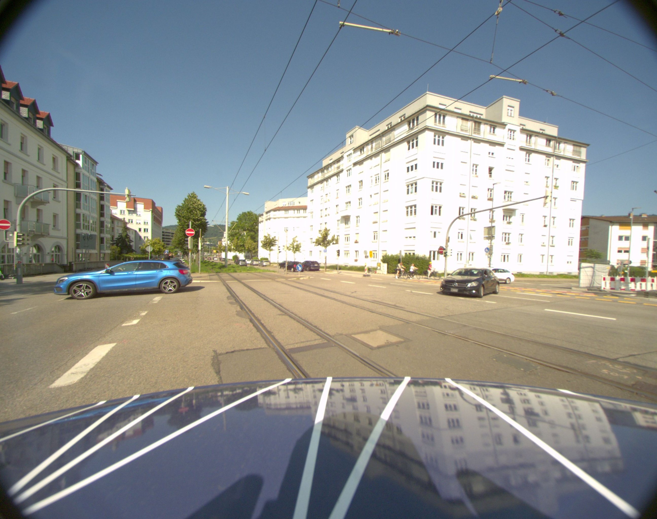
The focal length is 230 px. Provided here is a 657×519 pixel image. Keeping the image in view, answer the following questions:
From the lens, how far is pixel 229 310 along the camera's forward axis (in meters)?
7.56

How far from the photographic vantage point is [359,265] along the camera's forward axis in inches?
1472

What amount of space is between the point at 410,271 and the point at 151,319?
71.3 ft

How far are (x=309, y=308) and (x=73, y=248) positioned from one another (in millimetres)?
40649

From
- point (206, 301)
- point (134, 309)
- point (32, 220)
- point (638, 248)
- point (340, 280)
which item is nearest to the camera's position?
point (134, 309)

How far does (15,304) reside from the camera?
861cm

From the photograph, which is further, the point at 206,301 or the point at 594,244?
the point at 594,244

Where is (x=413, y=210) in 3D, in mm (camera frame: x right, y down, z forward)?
(10517, -6417, 28913)

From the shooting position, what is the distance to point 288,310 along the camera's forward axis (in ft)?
24.7

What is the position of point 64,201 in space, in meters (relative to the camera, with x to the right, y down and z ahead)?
(-32.90, -7.54, 28.64)

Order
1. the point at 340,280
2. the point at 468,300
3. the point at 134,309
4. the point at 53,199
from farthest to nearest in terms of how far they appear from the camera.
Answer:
the point at 53,199, the point at 340,280, the point at 468,300, the point at 134,309

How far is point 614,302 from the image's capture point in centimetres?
1171

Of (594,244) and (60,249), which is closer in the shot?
(60,249)

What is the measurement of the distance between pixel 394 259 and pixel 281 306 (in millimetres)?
22386

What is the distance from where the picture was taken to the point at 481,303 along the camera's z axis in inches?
397

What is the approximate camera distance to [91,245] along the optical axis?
24.0 metres

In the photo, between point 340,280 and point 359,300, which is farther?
point 340,280

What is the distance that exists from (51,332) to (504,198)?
40.4 metres

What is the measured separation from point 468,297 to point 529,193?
32127mm

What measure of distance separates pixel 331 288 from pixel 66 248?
122 feet

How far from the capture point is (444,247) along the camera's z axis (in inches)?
1116

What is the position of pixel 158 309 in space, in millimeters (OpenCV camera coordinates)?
(-5626, 1560, 7584)

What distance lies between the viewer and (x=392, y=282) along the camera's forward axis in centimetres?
1970
